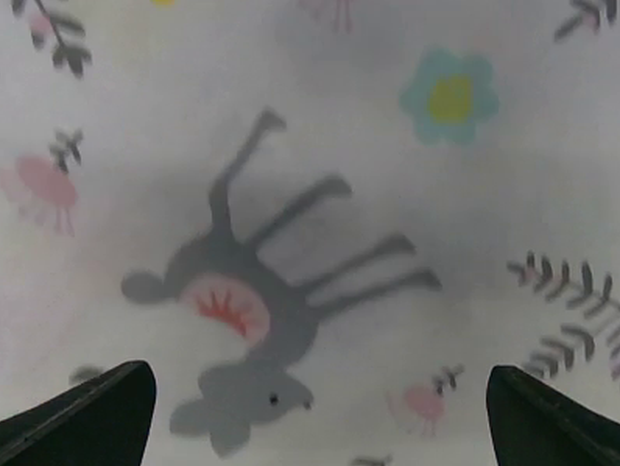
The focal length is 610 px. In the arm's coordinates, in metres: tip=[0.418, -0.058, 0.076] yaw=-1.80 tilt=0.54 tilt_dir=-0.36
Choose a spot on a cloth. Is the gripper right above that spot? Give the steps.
Cloth: pixel (329, 172)
Going straight down, the gripper lands at: (315, 308)
Error right in the image: about 0.004 m
Error up in the image: about 0.043 m
Image right, in the arm's axes = (cos(yaw), sin(yaw)) = (cos(-1.80), sin(-1.80)) = (-0.227, -0.974)
Image up, in the arm's axes = (-sin(yaw), cos(yaw)) = (0.974, -0.227)
Move = error right * image right + error up * image up = 0.004 * (-0.227, -0.974) + 0.043 * (0.974, -0.227) = (0.041, -0.014) m
Goal = tip + move = (0.418, -0.058) + (0.041, -0.014) = (0.459, -0.072) m
Length of the move = sqrt(0.041^2 + (-0.014)^2) = 0.043 m
Lined up (within 0.02 m)? 0.043 >= 0.02, so no
